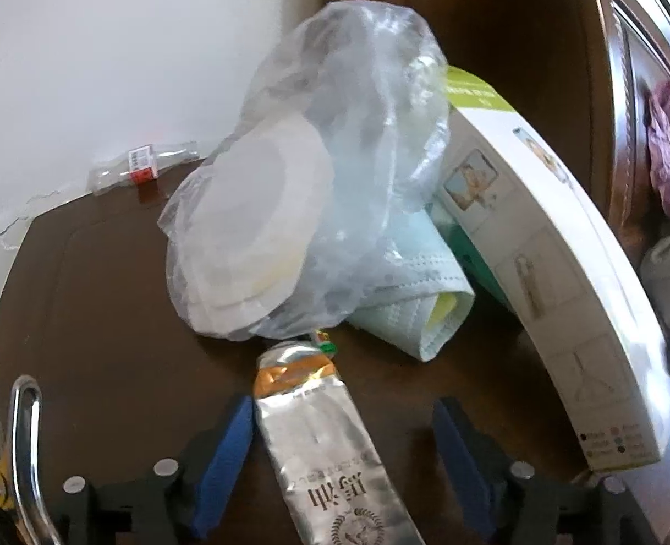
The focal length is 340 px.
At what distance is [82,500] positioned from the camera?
50 mm

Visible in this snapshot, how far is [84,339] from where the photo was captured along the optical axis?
13.8cm

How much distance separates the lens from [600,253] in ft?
0.337

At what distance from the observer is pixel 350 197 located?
11.4 centimetres

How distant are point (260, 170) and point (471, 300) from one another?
10.2cm

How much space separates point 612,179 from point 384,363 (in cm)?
24.6

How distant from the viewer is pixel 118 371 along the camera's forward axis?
12.8 cm

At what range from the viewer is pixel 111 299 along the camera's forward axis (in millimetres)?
158

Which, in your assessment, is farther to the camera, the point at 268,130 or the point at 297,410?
the point at 268,130

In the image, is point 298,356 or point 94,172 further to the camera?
point 94,172

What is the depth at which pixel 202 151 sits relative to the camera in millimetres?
271

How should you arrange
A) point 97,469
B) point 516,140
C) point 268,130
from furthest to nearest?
point 268,130 > point 516,140 > point 97,469

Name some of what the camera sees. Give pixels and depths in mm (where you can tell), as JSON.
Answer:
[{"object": "dark wooden nightstand", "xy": [110, 323], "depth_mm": 146}, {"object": "small clear bottle", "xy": [143, 167]}, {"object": "pale green face mask", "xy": [412, 301], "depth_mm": 129}, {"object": "flattened silver tube", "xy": [335, 489], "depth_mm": 96}]

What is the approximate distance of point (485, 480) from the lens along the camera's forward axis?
65 millimetres

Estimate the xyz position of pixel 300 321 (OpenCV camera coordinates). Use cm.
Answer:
(-1.2, 1.7, 11.4)

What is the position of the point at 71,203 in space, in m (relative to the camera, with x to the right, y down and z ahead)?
(-0.237, -0.070, 0.232)

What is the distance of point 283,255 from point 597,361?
0.405 feet

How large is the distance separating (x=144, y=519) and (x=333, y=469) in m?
0.066
